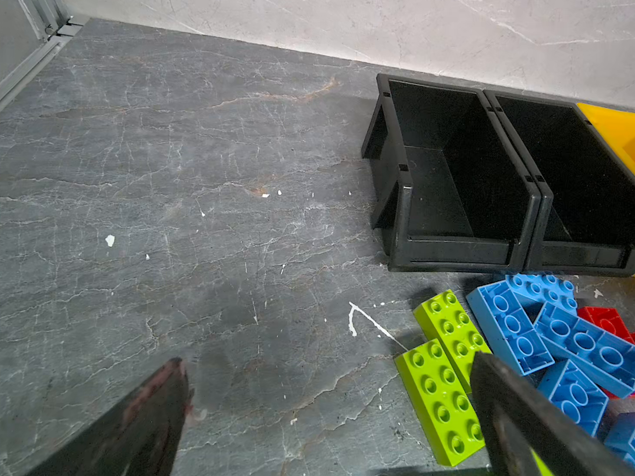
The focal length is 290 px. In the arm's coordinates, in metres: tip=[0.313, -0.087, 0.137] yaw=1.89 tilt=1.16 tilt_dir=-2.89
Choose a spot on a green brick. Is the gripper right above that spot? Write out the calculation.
Green brick: at (438, 398)
Spot straight below the gripper: (300, 427)
Error right in the image: about 0.091 m
Error up in the image: about 0.014 m
Image right, in the arm's axes = (cos(yaw), sin(yaw)) = (cos(1.89), sin(1.89)) = (-0.314, 0.949)
Image up, in the arm's axes = (-sin(yaw), cos(yaw)) = (-0.949, -0.314)
Move = error right * image right + error up * image up = 0.091 * (-0.314, 0.949) + 0.014 * (-0.949, -0.314) = (-0.042, 0.082) m
New position = tip + move = (0.313, -0.087) + (-0.042, 0.082) = (0.271, -0.005) m
Length of the move = sqrt((-0.042)^2 + 0.082^2) = 0.092 m
Lined up (within 0.02 m)? 0.092 >= 0.02, so no
